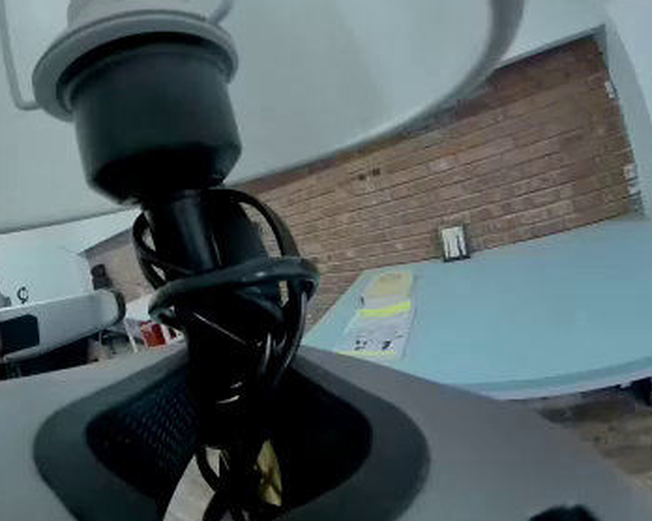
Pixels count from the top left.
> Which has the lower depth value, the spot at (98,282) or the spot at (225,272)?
spot at (225,272)
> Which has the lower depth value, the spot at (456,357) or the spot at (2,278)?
spot at (456,357)
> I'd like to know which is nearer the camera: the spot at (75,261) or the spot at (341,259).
spot at (341,259)
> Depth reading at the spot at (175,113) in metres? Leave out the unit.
0.07
